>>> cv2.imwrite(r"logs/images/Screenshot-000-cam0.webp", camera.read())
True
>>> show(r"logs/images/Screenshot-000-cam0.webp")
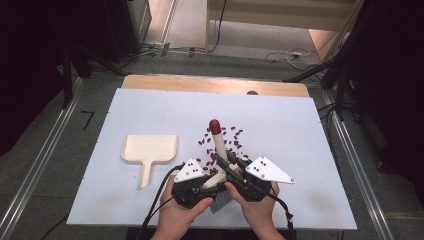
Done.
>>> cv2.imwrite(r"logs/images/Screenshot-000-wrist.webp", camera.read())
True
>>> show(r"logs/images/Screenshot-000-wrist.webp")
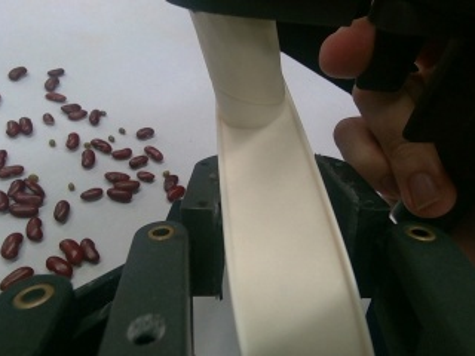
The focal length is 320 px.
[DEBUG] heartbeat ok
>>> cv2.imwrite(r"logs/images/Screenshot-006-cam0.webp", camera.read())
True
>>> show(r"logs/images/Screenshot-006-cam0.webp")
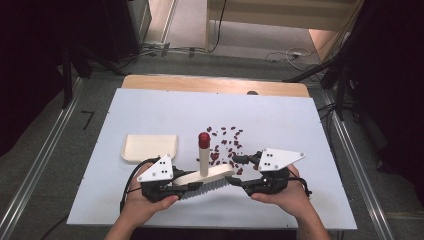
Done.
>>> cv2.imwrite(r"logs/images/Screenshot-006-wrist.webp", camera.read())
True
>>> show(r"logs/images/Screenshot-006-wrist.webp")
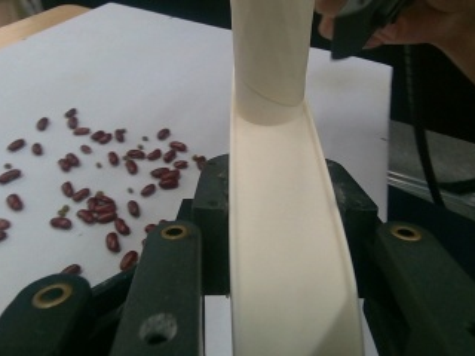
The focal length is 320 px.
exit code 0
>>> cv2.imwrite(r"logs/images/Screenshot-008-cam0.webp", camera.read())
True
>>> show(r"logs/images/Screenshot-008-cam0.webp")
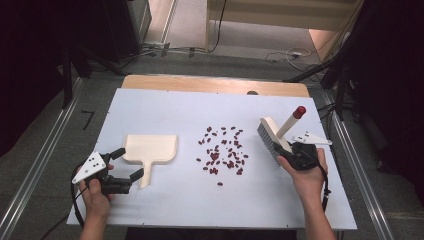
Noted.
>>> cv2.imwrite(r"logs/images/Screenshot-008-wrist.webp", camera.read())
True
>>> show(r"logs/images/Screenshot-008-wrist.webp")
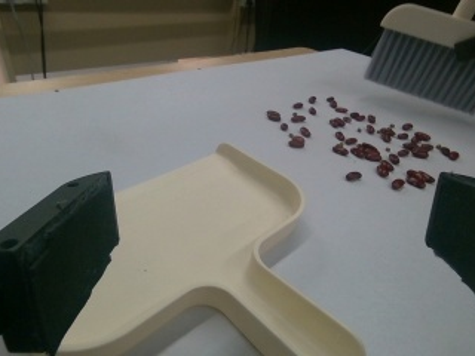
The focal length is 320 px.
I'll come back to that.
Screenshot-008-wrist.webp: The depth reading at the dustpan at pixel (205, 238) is 198 mm.
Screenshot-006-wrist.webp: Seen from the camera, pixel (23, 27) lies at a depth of 515 mm.
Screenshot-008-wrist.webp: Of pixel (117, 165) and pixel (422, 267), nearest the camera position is pixel (422, 267).
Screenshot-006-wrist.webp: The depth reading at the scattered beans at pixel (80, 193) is 252 mm.
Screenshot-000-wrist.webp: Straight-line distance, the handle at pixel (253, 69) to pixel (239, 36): 10 mm.
